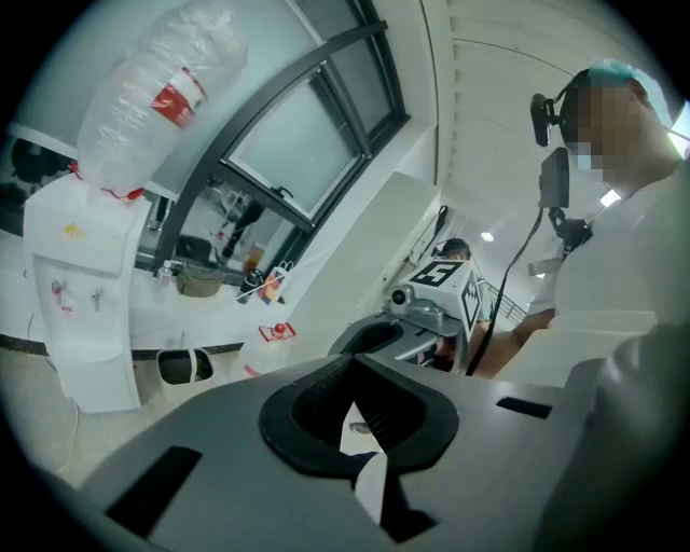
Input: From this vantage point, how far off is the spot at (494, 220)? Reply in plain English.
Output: Along the camera's viewing axis, the spot at (494, 220) is 1.88 m out.
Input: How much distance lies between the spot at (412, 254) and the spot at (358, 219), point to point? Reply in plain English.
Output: Between the spot at (412, 254) and the spot at (358, 219), the distance is 0.58 m.
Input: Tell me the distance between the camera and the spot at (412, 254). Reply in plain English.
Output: Measured from the camera, the spot at (412, 254) is 1.39 m away.
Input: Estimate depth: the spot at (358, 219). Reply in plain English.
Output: Looking through the camera, the spot at (358, 219) is about 1.23 m away.
